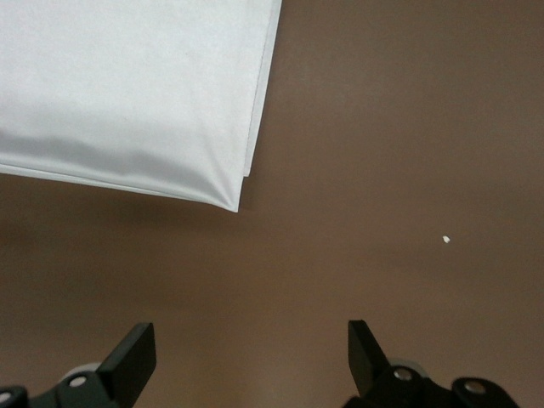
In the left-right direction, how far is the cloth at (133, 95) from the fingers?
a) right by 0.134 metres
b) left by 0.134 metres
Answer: b
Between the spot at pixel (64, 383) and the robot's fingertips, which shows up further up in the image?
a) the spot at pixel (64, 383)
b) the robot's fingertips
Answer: b
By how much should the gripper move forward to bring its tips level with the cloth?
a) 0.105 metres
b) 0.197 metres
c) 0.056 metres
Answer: b
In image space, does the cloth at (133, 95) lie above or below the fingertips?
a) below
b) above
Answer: b
